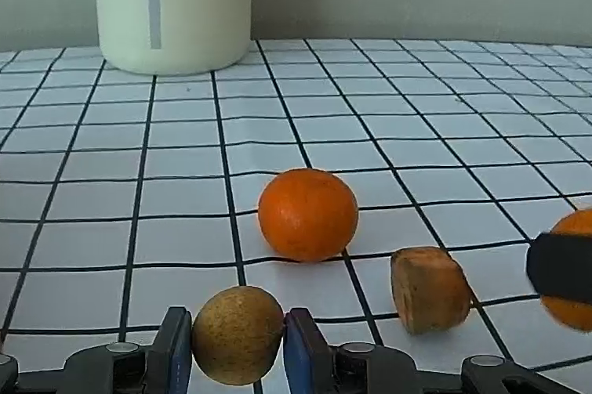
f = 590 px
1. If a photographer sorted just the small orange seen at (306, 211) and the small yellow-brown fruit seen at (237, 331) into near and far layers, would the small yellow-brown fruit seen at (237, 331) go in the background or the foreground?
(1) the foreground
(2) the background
(1)
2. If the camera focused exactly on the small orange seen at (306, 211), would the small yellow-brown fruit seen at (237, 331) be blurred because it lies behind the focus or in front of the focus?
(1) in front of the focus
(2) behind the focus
(1)
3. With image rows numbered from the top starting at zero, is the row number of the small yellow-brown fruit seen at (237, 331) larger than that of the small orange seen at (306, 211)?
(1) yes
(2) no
(1)
